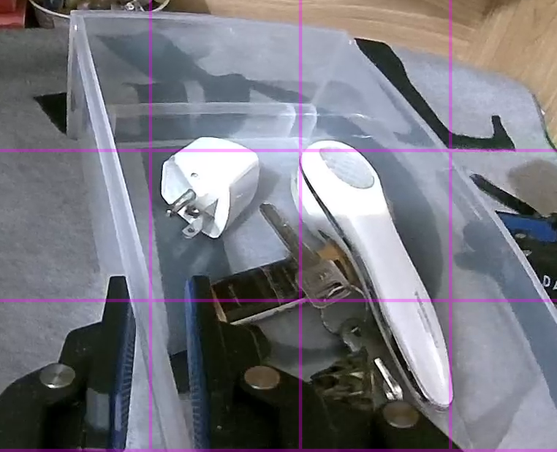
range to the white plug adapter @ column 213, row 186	192 millimetres
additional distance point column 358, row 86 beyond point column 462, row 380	43 millimetres
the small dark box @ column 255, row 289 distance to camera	195 millimetres
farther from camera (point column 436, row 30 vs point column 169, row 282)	point column 436, row 30
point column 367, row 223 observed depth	215 millimetres
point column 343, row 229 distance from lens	214 millimetres
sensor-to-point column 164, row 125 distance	242 millimetres
